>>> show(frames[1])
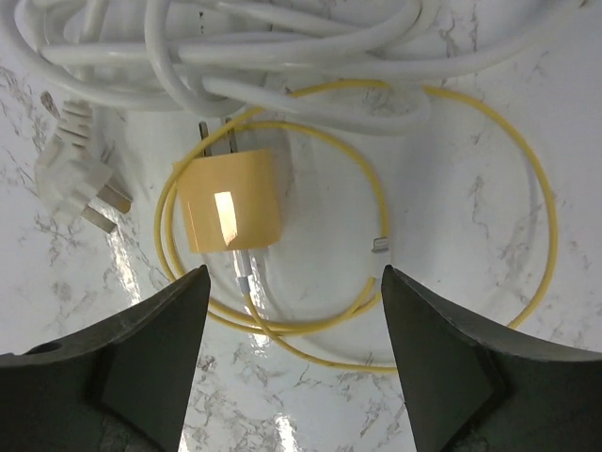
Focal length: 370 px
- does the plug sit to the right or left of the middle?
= left
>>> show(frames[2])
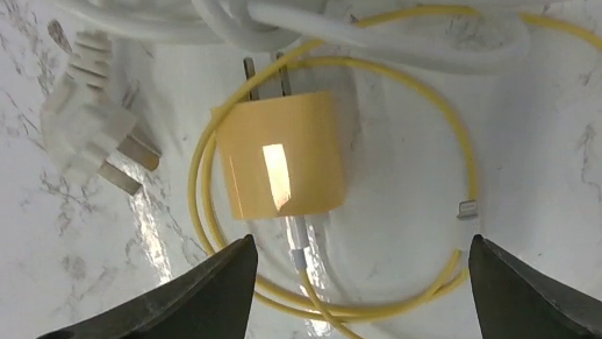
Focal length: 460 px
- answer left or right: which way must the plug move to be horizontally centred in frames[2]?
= right
